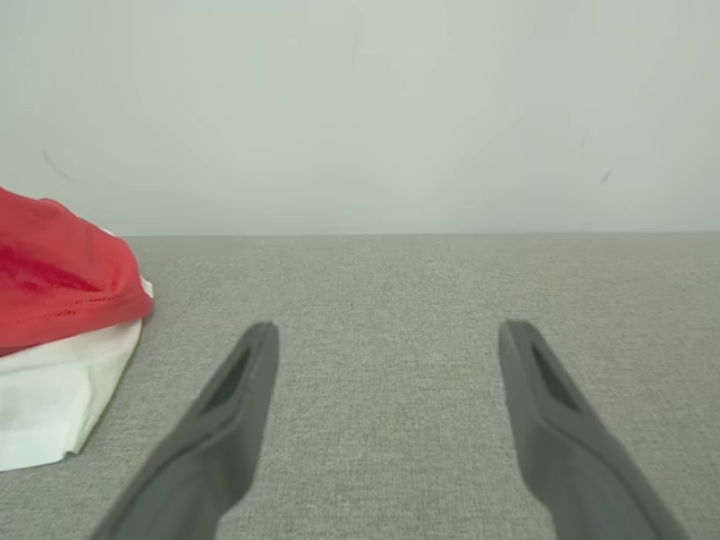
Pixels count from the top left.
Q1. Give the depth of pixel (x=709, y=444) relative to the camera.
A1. The z-distance from the camera to pixel (x=709, y=444) is 23 cm.

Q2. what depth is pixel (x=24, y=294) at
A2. Pixel (x=24, y=294) lies at roughly 28 cm from the camera.

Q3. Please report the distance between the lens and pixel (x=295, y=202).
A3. From the viewpoint of this photo, pixel (x=295, y=202) is 62 cm away.

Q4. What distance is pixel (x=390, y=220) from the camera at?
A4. The distance between the lens and pixel (x=390, y=220) is 63 cm.

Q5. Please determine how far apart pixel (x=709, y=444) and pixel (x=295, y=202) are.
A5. The estimated distance from pixel (x=295, y=202) to pixel (x=709, y=444) is 48 cm.

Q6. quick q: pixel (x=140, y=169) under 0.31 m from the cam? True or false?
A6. False.

